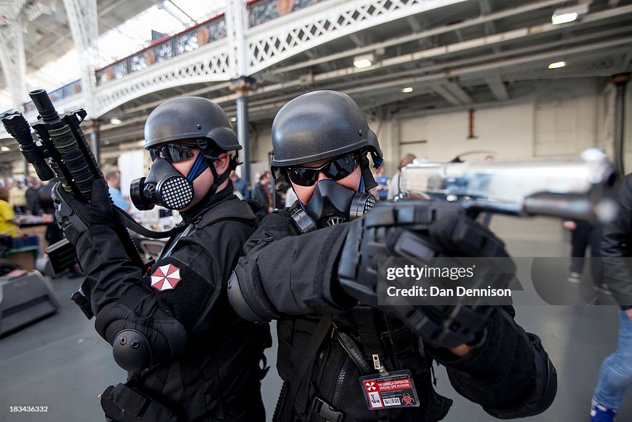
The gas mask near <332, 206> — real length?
roughly 7.1 inches

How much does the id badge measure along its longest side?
roughly 4.1 inches

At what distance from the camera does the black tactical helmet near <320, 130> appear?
roughly 32.4 inches

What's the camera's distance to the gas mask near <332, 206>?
roughly 31.1 inches

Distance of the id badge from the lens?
roughly 27.8 inches

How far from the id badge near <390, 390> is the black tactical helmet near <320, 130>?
roughly 21.8 inches

